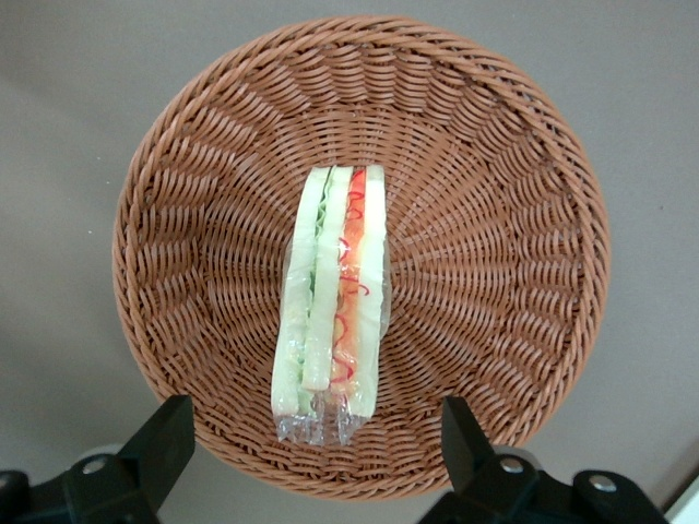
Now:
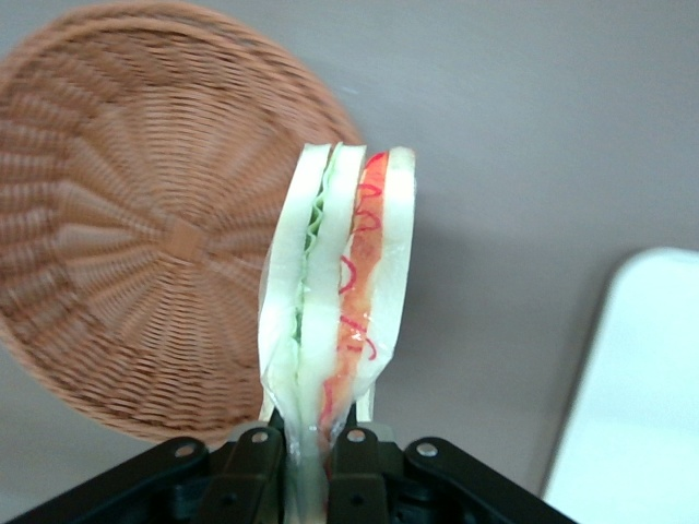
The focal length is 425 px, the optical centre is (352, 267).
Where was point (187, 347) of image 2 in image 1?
hidden
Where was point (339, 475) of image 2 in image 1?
on the gripper
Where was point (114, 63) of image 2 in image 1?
[386, 77]
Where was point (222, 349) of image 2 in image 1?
hidden
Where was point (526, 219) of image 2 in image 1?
[671, 374]
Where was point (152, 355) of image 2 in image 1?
[254, 368]
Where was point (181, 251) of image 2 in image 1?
hidden
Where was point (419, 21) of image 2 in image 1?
[667, 164]
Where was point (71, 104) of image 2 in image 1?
[312, 91]
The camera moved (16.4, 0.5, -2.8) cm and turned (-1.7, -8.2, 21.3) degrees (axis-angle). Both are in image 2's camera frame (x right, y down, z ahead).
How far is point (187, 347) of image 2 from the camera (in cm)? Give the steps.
Match in image 1: hidden, so can't triangulate
Depth by eye ≈ 33.8 cm
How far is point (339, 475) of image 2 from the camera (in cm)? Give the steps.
Match in image 1: it moves with the camera, so can't triangulate
Depth by eye ≈ 9.4 cm
